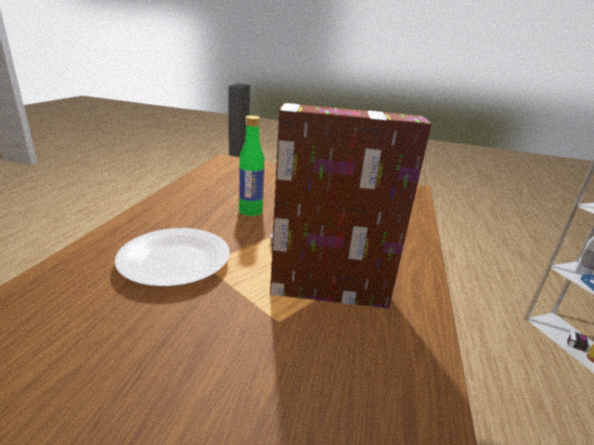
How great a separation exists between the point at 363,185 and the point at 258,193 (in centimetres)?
40.1

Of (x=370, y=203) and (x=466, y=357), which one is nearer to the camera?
(x=370, y=203)

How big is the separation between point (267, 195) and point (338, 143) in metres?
0.54

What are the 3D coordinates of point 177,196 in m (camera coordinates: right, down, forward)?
(-0.314, -0.070, 1.000)

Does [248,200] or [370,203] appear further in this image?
[248,200]

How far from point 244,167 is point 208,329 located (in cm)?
41.9

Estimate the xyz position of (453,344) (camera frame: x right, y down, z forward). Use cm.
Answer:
(23.8, 18.6, 57.8)

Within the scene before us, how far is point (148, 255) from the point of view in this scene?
728 millimetres

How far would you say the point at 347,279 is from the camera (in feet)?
2.05

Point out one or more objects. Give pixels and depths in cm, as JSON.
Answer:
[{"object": "box", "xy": [343, 202], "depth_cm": 56.5}, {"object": "bottle", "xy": [251, 171], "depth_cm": 87.3}, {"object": "plate", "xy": [172, 257], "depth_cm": 72.8}]

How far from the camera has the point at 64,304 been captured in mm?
593

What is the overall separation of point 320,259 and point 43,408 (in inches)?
15.88

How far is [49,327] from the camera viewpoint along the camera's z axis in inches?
21.55

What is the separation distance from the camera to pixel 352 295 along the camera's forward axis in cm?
63.7

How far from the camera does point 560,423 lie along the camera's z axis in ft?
4.16

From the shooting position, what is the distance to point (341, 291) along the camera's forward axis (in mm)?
635

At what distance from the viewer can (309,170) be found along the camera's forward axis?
547 mm

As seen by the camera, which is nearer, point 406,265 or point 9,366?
point 9,366
